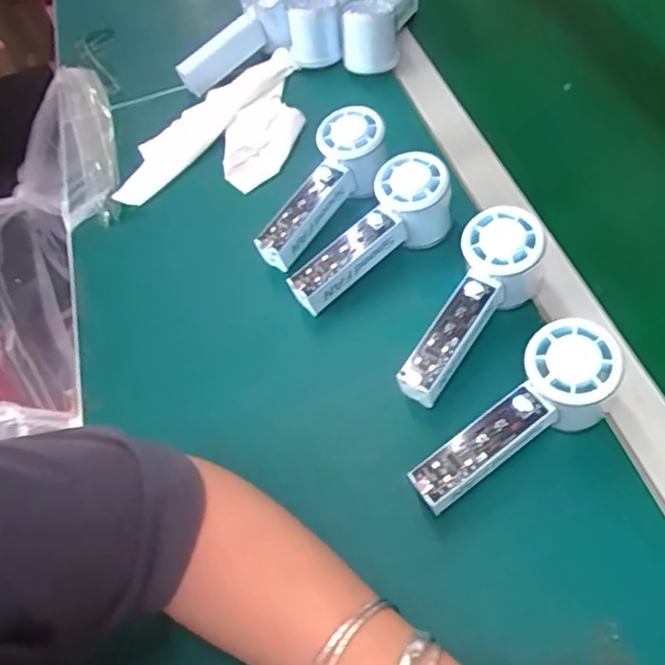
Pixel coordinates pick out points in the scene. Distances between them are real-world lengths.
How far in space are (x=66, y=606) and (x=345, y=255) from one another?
29.1 centimetres

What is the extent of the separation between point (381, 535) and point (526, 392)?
0.134 m

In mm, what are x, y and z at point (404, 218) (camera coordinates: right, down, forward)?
(58, -90, 482)

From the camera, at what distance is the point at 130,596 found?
0.300 metres

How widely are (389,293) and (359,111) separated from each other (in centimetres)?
15.9

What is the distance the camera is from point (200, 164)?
60.0 centimetres

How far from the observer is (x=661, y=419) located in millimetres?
393

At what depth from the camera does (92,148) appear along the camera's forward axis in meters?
0.636

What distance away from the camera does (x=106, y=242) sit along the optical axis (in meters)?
0.569

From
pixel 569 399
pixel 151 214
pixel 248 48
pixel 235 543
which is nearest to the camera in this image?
pixel 235 543

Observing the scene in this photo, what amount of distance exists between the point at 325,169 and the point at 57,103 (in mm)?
361

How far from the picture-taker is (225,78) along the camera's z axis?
656mm

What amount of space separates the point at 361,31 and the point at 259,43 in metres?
0.123

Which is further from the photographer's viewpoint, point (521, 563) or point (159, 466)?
point (521, 563)

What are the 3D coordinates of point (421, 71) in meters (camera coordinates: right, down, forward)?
(0.097, -0.279, 0.649)

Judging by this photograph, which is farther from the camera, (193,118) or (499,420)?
(193,118)

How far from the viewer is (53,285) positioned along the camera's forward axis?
0.933 metres

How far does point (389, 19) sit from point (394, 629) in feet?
1.856

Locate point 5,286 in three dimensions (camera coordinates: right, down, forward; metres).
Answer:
(-0.424, -0.061, 0.856)

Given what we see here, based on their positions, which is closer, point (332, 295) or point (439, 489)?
point (439, 489)

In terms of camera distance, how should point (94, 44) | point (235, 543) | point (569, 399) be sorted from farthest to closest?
point (94, 44), point (569, 399), point (235, 543)

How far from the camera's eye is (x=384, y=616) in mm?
309

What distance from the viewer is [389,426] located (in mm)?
441
